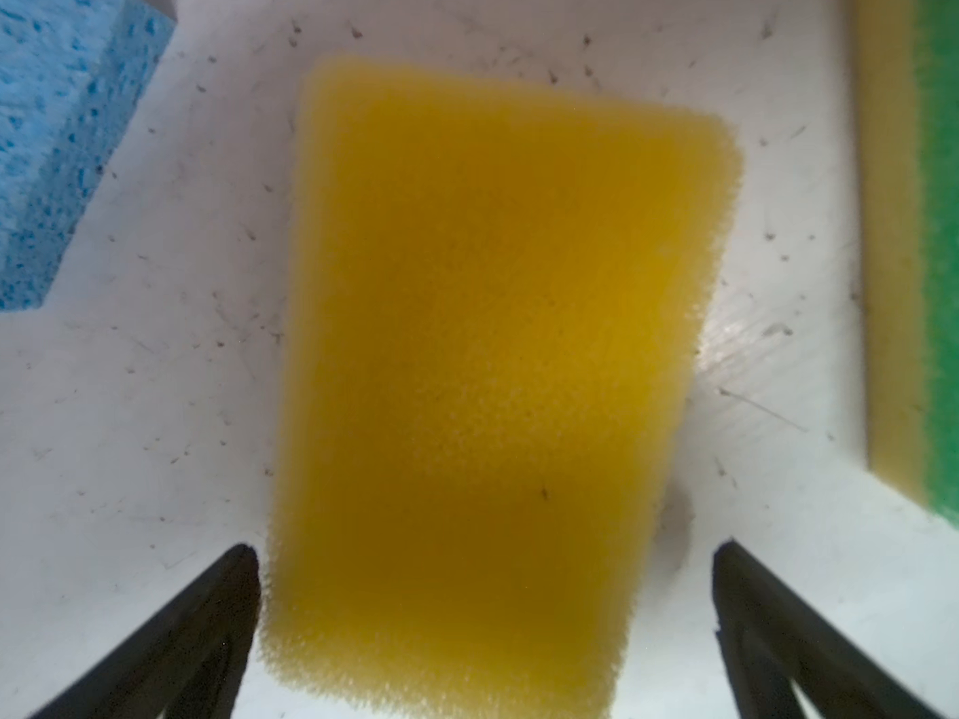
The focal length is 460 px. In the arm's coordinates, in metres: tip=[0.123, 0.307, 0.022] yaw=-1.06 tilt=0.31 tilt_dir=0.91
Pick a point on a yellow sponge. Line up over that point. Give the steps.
Yellow sponge: at (500, 502)
Going straight down, the gripper lands at: (489, 568)
Error right in the picture: about 0.004 m
Error up in the picture: about 0.021 m
Picture right, in the arm's axes = (cos(yaw), sin(yaw)) = (cos(-1.06), sin(-1.06)) = (0.489, -0.872)
Picture up, in the arm's axes = (-sin(yaw), cos(yaw)) = (0.872, 0.489)
Move = error right * picture right + error up * picture up = 0.004 * (0.489, -0.872) + 0.021 * (0.872, 0.489) = (0.020, 0.007) m
New position = tip + move = (0.123, 0.307) + (0.020, 0.007) = (0.143, 0.314) m
Distance to move = sqrt(0.020^2 + 0.007^2) = 0.021 m
Already lined up (within 0.02 m)? 0.021 >= 0.02, so no
